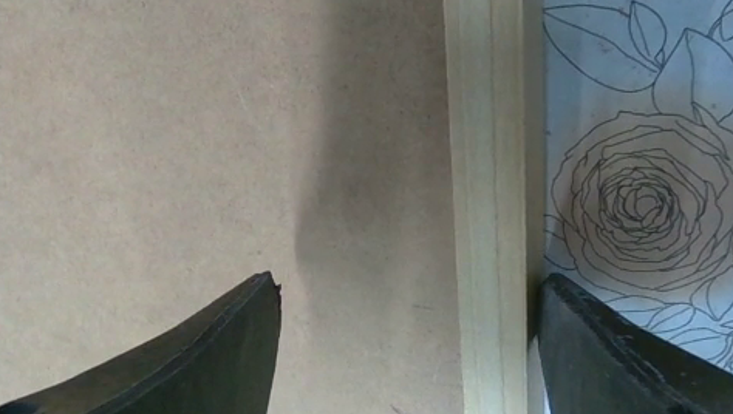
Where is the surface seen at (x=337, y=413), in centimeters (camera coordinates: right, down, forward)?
(-0.8, 5.6, 18.3)

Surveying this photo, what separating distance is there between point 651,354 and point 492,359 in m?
0.06

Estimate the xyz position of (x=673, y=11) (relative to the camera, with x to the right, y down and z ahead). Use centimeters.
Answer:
(5.6, -3.6, 11.8)

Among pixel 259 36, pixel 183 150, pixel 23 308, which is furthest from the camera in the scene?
pixel 23 308

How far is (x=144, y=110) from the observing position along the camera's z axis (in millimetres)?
175

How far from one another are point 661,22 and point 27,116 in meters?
0.17

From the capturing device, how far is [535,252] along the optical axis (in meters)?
0.14

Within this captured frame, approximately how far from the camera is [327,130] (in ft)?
0.51

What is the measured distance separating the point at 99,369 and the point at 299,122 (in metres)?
0.08

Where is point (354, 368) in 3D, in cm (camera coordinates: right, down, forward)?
(-0.3, 4.2, 17.5)

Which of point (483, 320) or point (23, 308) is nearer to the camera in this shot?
point (483, 320)

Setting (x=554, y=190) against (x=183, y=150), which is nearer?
(x=554, y=190)

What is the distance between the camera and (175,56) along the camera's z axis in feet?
0.54

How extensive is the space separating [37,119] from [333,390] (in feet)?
0.37

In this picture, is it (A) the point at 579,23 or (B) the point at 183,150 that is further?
(B) the point at 183,150

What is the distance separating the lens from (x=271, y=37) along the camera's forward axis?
0.15 m

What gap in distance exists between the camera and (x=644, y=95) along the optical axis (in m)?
0.12

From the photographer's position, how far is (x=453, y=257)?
5.92 inches

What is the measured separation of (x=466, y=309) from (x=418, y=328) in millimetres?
19

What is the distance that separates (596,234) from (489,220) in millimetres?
23

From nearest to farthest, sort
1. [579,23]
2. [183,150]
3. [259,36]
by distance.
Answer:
[579,23] < [259,36] < [183,150]

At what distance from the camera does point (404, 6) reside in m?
0.14

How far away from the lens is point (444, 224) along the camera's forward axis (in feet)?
0.49
